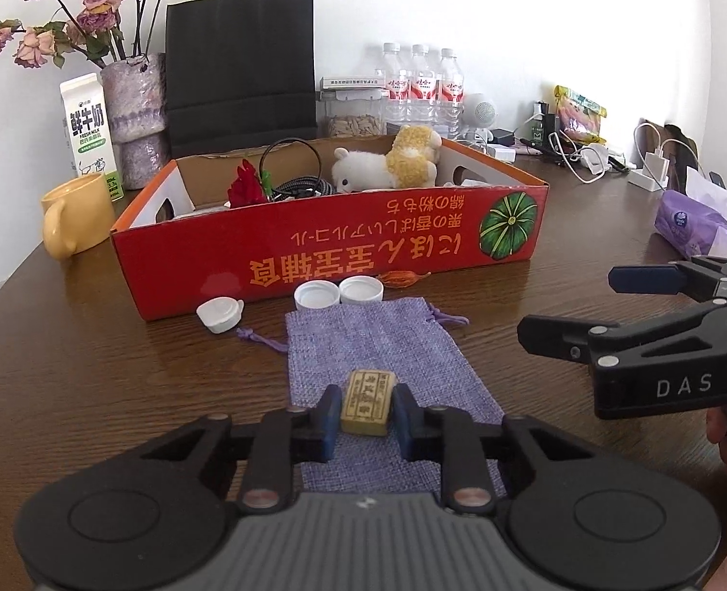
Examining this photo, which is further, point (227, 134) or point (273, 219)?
point (227, 134)

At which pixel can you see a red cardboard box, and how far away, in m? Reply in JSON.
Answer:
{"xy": [322, 262], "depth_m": 0.239}

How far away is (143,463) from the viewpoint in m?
0.06

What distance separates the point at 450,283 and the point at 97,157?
0.57m

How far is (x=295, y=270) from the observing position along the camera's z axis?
23.7 cm

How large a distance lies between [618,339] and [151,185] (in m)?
0.34

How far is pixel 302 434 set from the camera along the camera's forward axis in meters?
0.09

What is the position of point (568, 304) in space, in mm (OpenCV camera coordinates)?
(156, 6, 244)

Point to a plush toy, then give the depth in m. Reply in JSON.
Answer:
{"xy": [390, 167], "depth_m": 0.372}

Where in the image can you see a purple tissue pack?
(694,223)

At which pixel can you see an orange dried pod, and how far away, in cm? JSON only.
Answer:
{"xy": [402, 276], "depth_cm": 25.3}

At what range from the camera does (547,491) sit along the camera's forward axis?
5.5 cm

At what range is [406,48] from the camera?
60.3cm

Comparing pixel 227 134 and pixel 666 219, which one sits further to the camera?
pixel 227 134

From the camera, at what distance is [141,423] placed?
156 millimetres

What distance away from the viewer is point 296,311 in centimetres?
21.8

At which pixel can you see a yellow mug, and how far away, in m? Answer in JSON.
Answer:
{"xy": [75, 213], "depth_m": 0.306}

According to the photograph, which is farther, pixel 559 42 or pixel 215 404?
pixel 559 42

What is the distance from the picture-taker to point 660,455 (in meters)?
0.13

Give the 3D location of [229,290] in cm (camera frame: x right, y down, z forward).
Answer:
(-8.9, -0.4, 22.9)

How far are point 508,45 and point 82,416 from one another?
95.8 cm

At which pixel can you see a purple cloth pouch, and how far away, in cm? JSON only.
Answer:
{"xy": [370, 344], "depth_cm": 20.1}

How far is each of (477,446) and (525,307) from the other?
0.19m
